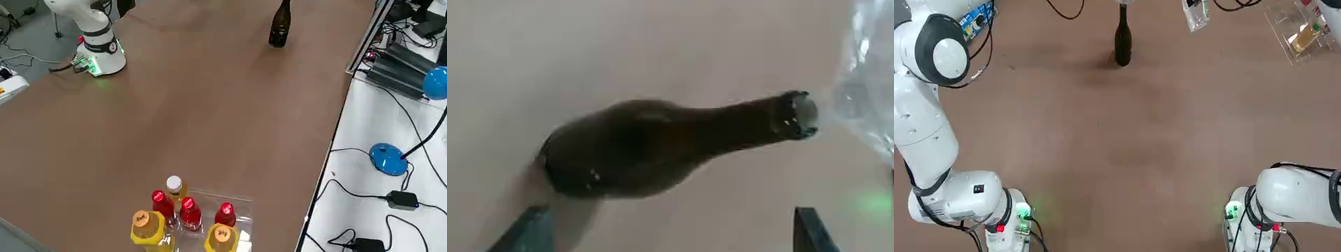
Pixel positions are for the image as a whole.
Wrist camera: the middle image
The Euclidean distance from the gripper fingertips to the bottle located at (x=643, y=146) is 7 in.
